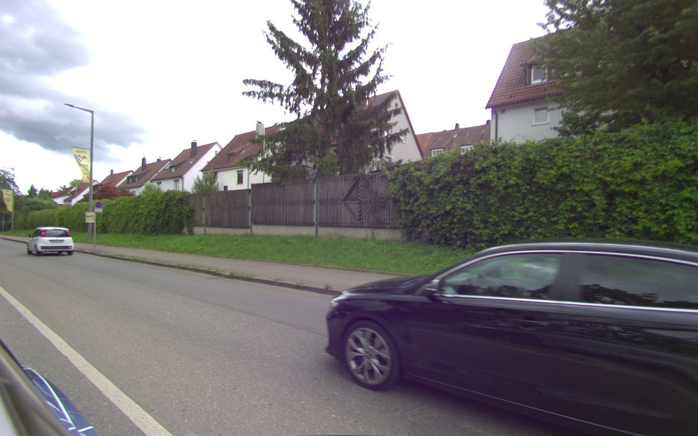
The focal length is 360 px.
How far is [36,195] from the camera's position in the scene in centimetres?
7914

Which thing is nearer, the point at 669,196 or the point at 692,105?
the point at 669,196

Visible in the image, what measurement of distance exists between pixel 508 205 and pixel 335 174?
8.86m

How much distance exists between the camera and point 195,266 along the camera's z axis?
13942 mm

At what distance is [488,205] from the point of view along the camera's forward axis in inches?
402

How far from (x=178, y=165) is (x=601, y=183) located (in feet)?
173

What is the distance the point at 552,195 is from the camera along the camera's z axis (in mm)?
9110

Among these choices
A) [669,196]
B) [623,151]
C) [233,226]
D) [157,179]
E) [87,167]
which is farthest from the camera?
[157,179]

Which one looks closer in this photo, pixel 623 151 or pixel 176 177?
pixel 623 151

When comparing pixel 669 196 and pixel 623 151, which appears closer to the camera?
pixel 669 196

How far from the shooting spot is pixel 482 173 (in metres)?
10.2

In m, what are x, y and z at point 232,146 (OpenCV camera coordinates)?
(-14.12, -8.67, 46.17)

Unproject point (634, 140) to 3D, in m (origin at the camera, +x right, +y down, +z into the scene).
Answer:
(6.62, -1.69, 8.25)

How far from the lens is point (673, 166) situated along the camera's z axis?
7.63 meters

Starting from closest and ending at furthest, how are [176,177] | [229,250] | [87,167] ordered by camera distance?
[229,250]
[87,167]
[176,177]

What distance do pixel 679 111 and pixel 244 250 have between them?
50.2 feet

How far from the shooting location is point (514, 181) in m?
9.40

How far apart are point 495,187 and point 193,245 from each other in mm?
15942

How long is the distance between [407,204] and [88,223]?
122 feet

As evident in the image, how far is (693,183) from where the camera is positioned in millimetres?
7624

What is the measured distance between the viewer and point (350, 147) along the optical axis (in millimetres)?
20234

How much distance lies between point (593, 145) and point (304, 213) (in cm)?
1098

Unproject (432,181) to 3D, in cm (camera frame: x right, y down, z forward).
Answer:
(278, -108, 1131)
